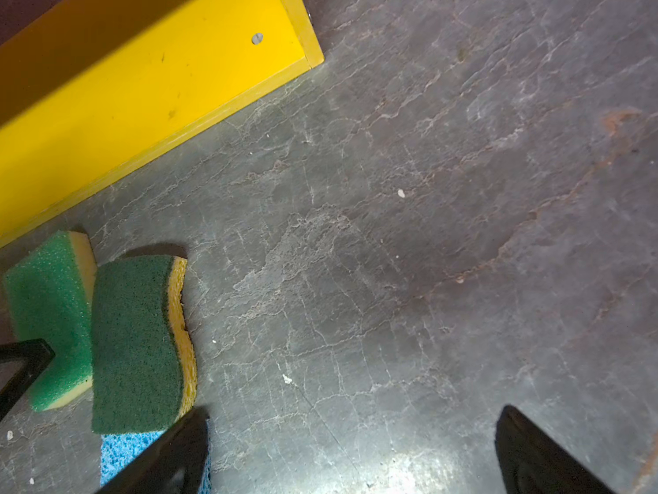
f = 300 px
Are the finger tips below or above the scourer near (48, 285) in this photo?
Below
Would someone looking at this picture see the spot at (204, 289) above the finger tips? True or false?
True
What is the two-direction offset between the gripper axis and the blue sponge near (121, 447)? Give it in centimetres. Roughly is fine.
Left 15 cm and down 11 cm
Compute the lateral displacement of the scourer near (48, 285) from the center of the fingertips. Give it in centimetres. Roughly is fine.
Left 23 cm
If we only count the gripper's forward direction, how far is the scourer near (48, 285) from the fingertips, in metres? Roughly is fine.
0.14 m
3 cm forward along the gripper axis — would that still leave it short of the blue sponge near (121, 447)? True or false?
True
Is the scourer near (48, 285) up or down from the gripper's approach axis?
Down
